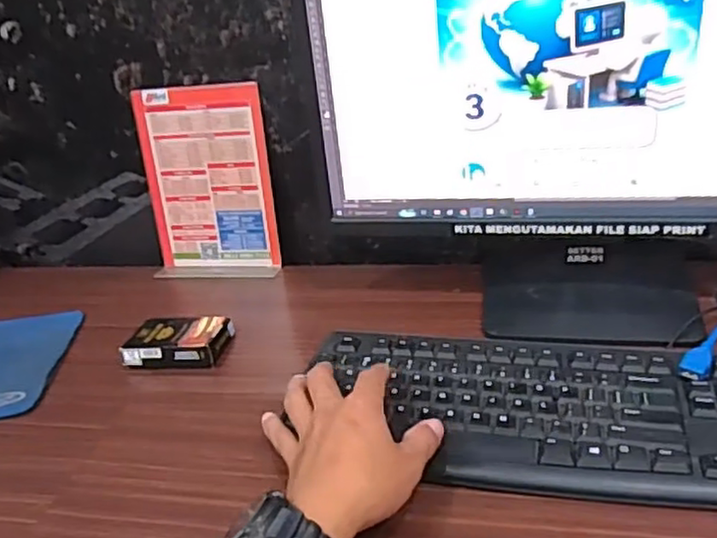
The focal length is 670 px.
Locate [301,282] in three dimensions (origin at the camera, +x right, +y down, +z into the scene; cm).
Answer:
(-6.6, 1.5, 77.6)

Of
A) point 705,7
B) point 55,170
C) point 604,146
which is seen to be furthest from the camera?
point 55,170

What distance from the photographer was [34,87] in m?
0.790

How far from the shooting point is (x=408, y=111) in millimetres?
602

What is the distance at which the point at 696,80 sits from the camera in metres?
0.529

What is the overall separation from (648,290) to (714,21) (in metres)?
0.243

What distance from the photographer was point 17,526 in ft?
1.556

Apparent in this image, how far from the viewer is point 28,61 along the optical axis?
30.52 inches

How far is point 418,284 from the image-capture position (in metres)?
0.727

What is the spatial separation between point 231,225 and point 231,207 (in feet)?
0.073

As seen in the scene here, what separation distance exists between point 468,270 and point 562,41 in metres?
0.269

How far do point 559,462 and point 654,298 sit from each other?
9.64 inches

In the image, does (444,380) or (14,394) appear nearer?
(444,380)

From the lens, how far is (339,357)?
57.9 cm

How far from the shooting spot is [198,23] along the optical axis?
708mm

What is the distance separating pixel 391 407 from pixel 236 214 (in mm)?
359

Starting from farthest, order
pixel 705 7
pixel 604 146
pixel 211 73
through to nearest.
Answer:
pixel 211 73
pixel 604 146
pixel 705 7

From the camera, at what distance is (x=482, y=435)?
1.571ft

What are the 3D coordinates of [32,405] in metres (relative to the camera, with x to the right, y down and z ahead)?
(-0.291, 0.122, 0.601)

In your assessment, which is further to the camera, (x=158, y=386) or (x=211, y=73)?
(x=211, y=73)

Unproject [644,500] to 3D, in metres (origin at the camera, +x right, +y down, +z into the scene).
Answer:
(0.181, 0.147, 0.425)

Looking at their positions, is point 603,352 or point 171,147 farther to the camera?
point 171,147

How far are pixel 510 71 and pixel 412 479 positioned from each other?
13.45 inches
